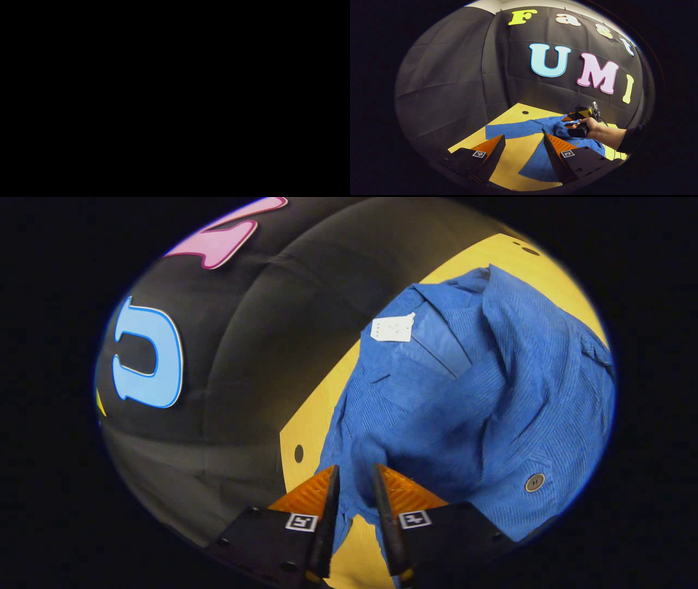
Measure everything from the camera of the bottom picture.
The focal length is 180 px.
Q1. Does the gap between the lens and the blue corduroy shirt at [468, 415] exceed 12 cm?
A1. yep

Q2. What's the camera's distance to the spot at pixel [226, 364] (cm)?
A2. 29.1 cm

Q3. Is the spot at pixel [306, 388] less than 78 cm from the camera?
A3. yep

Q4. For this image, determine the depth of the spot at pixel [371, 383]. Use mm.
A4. 298 mm

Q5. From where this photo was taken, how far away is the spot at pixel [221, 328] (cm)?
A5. 22.5 cm

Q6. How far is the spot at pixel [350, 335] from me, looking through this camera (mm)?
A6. 349 mm

